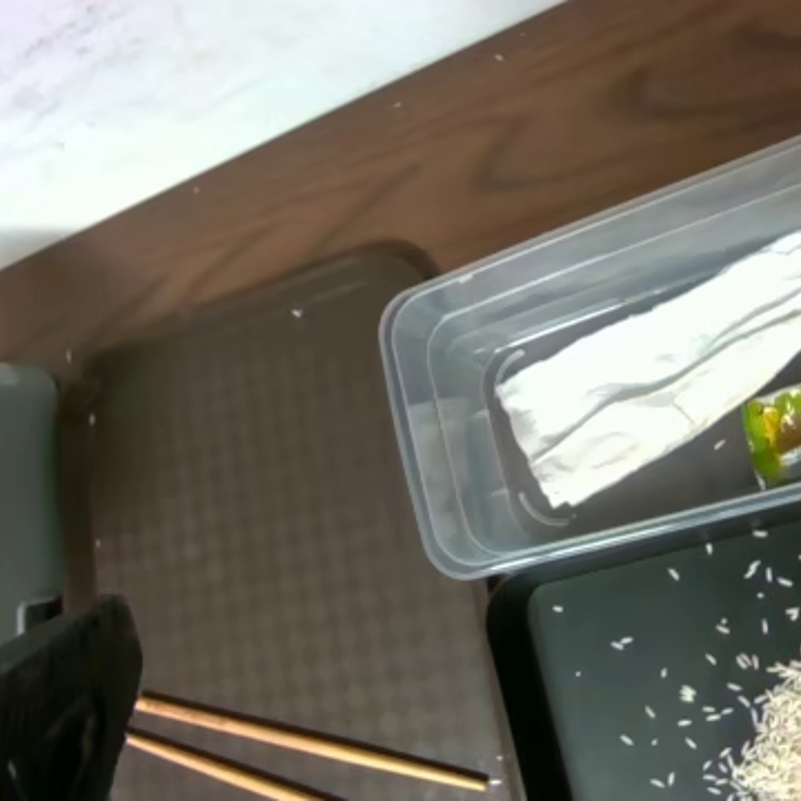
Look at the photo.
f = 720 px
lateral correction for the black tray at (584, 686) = right
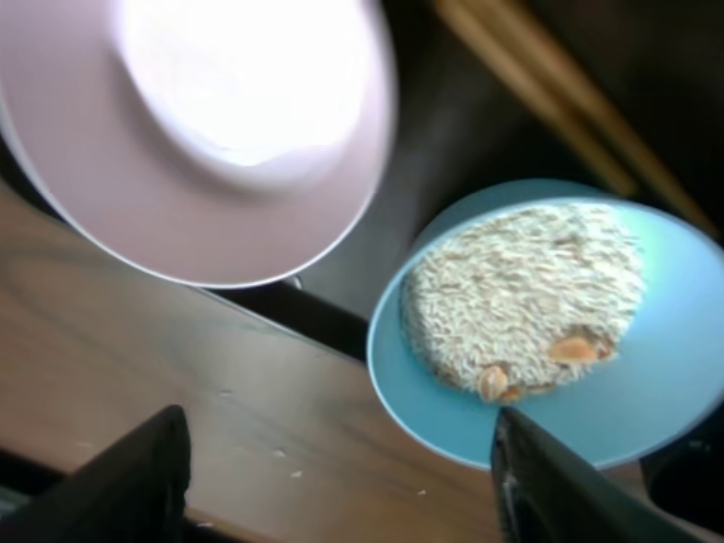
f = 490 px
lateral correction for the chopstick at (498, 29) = right
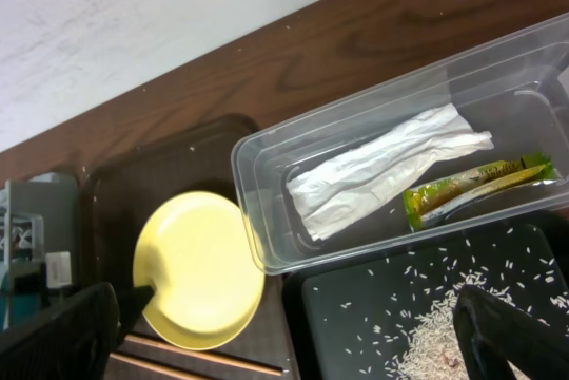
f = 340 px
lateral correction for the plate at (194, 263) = left
